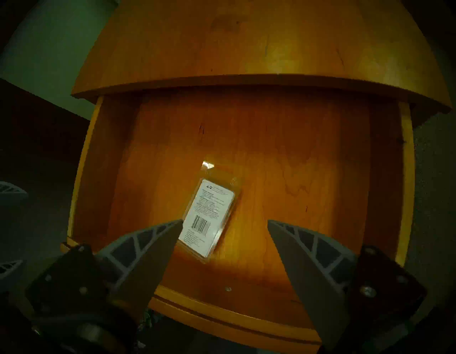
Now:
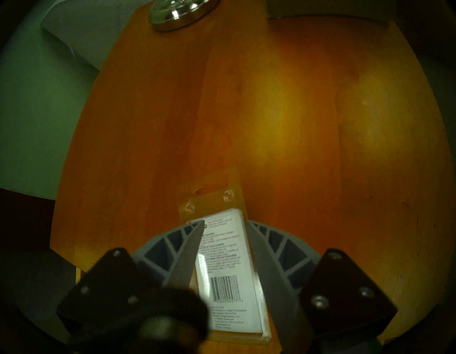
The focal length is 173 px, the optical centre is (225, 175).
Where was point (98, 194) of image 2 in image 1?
[136, 29]
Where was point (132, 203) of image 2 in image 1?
[170, 21]
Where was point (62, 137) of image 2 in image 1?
[81, 57]
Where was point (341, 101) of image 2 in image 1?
out of view
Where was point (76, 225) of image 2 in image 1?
[109, 57]
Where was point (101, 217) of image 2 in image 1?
[138, 40]
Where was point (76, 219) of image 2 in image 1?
[110, 53]
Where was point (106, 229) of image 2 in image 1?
[142, 44]
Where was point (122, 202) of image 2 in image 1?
[160, 24]
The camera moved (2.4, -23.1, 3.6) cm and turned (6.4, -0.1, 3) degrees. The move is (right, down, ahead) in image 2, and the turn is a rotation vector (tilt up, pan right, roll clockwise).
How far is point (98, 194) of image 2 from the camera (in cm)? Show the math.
Same point in image 1: (136, 29)
Lens distortion: too large to triangulate
Estimated depth: about 22.8 cm
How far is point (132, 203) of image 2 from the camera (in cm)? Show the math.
Same point in image 1: (170, 21)
Lens distortion: too large to triangulate
Estimated depth: about 20.7 cm
